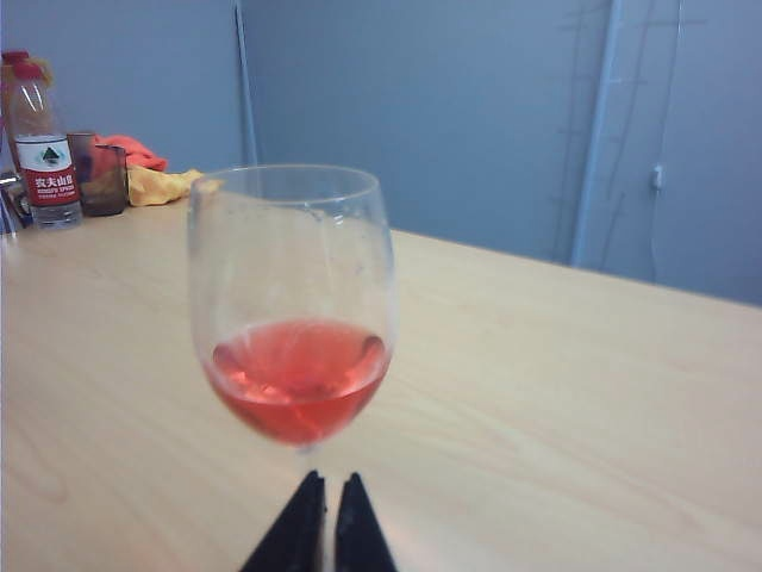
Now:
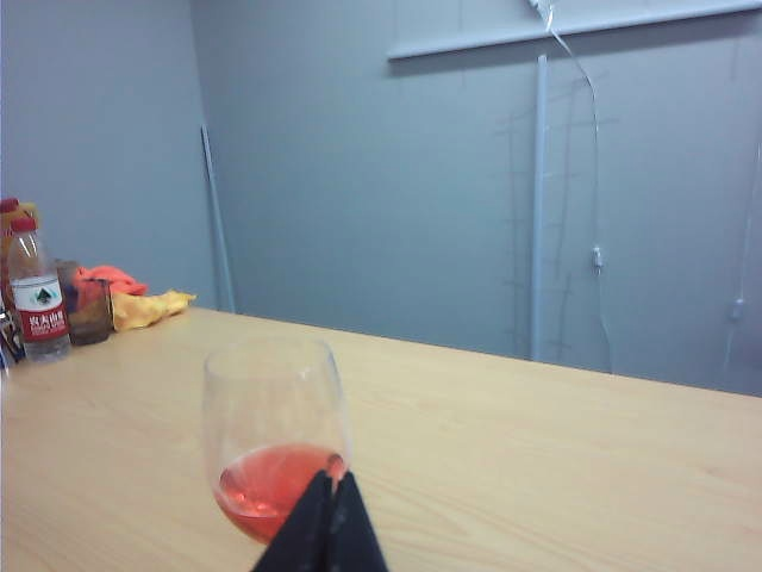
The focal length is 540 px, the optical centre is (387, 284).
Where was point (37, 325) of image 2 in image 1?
[44, 188]
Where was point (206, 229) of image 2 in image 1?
[236, 120]
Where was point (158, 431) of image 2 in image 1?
[167, 308]
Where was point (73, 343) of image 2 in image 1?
[84, 213]
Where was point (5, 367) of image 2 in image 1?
[11, 231]
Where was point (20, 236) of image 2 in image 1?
[23, 85]
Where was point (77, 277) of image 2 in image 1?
[92, 143]
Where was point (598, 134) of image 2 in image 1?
[680, 34]
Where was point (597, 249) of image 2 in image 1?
[658, 169]
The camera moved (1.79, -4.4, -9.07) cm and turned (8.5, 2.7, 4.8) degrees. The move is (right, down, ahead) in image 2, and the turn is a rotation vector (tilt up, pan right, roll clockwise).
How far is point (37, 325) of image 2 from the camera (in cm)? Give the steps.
Match in image 1: (44, 188)
Lens distortion: small
Corrected for the turn = (44, 188) rotated by (-8.5, -2.7, -4.8) degrees = (8, 298)
Parallax in x = 8 - 37 = -29 px
Pixels from centre = 8 - 387 = -379 px
Depth = (focal length * move right - pixels from centre * move ahead) / parallax = (540 * 1.79 - (-379) * (-9.07)) / (-29) = (966.6 - 3437.53) / (-29) = -2470.93 / (-29) = 85.2 cm
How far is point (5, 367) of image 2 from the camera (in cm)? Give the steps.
Match in image 1: (11, 231)
Lens distortion: small
Corrected for the turn = (11, 231) rotated by (-8.5, -2.7, -4.8) degrees = (-28, 345)
Parallax in x = -28 - 5 = -33 px
Pixels from centre = -28 - 387 = -415 px
Depth = (focal length * move right - pixels from centre * move ahead) / parallax = (540 * 1.79 - (-415) * (-9.07)) / (-33) = (966.6 - 3764.05) / (-33) = -2797.45 / (-33) = 84.8 cm
